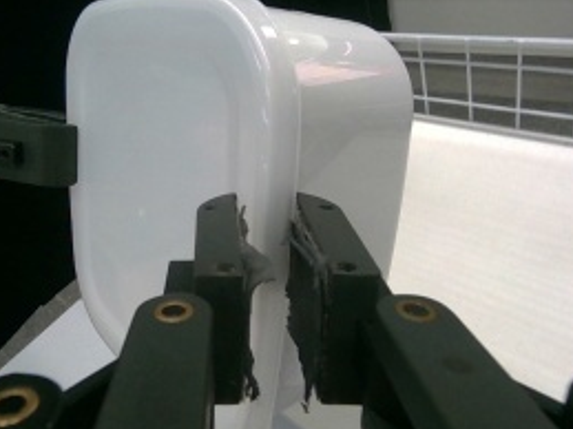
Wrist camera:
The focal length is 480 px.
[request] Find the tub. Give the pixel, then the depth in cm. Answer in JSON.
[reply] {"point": [178, 131], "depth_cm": 14.8}
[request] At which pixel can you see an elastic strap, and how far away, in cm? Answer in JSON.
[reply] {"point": null, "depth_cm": null}
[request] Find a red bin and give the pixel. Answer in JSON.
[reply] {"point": null}
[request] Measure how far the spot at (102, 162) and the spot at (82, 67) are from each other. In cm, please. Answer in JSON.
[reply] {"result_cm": 3.6}
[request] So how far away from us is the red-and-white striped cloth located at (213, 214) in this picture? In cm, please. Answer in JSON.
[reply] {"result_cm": null}
